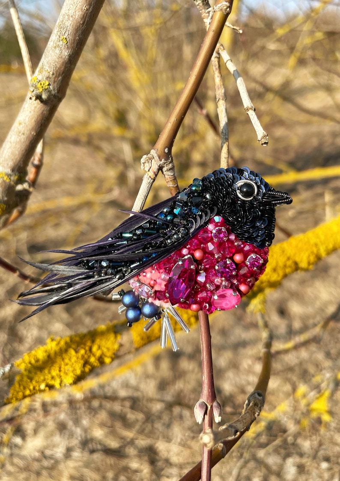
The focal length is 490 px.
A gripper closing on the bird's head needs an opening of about 1.6cm.
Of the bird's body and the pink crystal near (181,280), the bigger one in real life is the bird's body.
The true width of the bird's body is 3.2cm.
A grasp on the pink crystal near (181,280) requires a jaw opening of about 0.7cm.
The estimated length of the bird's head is 2.5cm.
